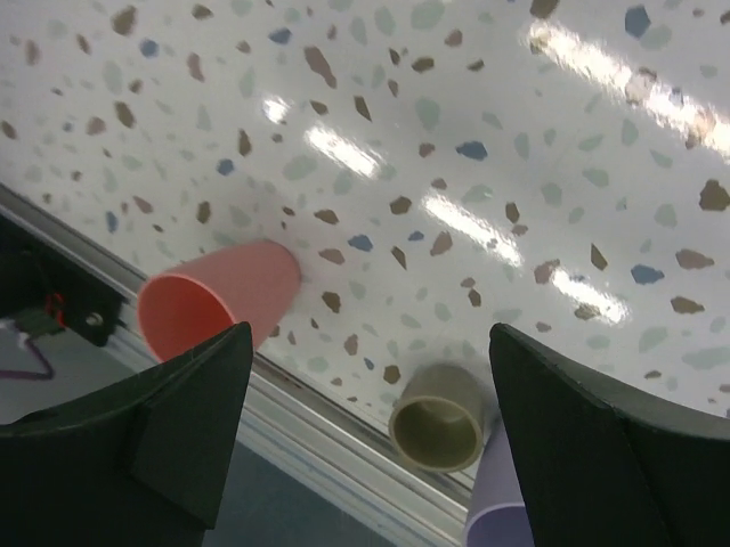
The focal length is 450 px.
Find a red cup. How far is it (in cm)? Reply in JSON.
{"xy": [249, 284], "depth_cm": 28.6}
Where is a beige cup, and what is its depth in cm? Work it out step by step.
Location: (439, 413)
Edge pixels: (432, 469), (443, 365)
Apparent size = √((443 − 432)² + (469 − 365)²) = 105 px
Physical size ≈ 7.5 cm
Depth = focal length × physical size ÷ apparent size = 450 × 7.5 ÷ 105 = 32.1 cm
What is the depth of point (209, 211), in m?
0.365
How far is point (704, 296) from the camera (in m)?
0.277
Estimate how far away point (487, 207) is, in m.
0.297
